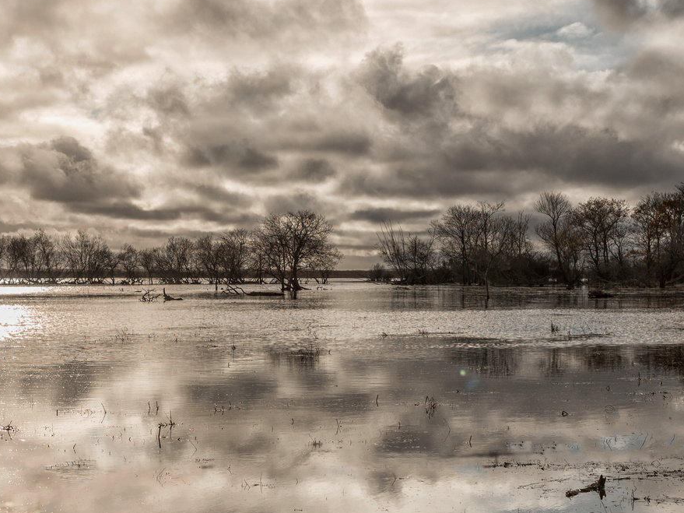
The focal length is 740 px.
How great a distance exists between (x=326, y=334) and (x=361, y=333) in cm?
175

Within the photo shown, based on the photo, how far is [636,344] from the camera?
29402mm

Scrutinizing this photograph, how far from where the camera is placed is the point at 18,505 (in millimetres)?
9842

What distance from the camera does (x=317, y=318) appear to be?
47972 mm

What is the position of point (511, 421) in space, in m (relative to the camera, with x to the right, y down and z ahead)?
(3.29, 3.20, 14.49)

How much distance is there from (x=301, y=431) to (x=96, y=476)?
3.96 m

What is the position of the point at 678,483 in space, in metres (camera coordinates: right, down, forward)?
(4.55, 3.07, 10.09)

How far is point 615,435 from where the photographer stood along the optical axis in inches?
519

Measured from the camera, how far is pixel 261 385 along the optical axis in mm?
19668

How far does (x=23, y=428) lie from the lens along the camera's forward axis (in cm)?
1467

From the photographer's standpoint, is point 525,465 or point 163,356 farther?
point 163,356

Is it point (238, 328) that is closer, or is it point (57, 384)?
point (57, 384)

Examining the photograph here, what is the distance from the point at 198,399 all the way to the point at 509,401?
23.4 feet

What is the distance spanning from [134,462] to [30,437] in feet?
10.6

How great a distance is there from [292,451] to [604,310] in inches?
1865

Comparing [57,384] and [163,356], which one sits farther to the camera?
[163,356]

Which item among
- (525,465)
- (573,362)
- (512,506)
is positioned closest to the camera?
(512,506)

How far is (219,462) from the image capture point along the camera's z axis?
461 inches

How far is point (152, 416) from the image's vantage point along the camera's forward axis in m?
15.7

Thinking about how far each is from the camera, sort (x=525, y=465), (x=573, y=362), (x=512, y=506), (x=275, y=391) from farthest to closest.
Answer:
1. (x=573, y=362)
2. (x=275, y=391)
3. (x=525, y=465)
4. (x=512, y=506)

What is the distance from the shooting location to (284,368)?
75.8 ft

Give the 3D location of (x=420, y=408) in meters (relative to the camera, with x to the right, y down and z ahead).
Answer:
(1.69, 3.24, 16.01)

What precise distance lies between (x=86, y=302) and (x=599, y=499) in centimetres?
7675
